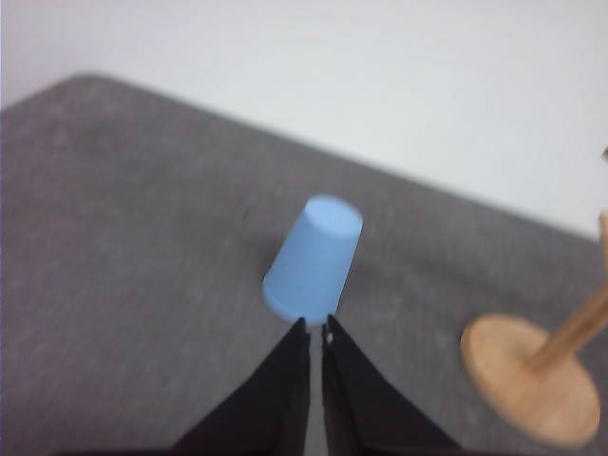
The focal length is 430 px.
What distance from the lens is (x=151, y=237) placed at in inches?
18.24

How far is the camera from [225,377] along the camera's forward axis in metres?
0.360

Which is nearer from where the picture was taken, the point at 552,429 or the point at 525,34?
the point at 552,429

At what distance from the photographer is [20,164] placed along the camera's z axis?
0.491 m

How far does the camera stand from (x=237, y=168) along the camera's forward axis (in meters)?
0.629

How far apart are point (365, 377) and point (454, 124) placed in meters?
0.723

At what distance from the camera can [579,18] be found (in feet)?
2.102

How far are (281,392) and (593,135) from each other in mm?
827

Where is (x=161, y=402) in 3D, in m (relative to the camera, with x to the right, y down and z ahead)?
(-0.117, 0.132, 0.328)

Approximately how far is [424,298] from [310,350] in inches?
17.54

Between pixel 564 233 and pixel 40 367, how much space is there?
83.3 centimetres

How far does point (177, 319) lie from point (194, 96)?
0.489 m

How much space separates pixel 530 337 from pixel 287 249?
316 mm

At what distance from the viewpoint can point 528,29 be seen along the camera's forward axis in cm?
65.5

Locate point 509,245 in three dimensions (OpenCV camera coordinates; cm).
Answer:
(31.4, 3.0, 70.3)

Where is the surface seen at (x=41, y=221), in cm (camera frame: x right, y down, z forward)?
(-27.3, -0.6, 43.2)

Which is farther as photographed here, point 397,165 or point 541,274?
point 397,165

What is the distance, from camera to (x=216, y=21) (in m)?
0.689

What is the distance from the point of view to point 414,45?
680 mm

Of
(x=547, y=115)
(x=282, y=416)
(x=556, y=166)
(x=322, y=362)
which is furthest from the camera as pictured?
(x=556, y=166)

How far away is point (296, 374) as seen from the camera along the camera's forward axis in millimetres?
91

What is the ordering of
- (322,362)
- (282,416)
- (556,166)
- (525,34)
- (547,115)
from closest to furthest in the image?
(282,416) < (322,362) < (525,34) < (547,115) < (556,166)

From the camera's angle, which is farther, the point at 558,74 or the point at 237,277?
the point at 558,74
